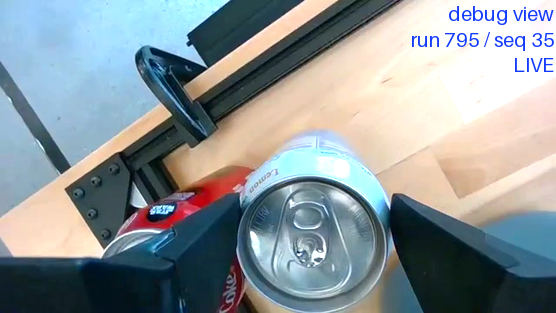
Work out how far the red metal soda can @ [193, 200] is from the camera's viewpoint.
about 14.3 cm
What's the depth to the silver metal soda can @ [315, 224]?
about 10.1 cm
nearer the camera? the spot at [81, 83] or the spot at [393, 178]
the spot at [393, 178]
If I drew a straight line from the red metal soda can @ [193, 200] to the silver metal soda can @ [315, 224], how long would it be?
about 7.0 cm
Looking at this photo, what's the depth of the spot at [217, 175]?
about 19.9 cm
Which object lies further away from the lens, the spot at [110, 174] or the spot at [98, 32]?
the spot at [98, 32]
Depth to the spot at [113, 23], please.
about 111.8 cm
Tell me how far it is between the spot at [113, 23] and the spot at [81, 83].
about 29.1 cm
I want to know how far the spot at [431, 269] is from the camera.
about 7.8 cm
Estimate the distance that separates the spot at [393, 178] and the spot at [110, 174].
about 22.2 cm
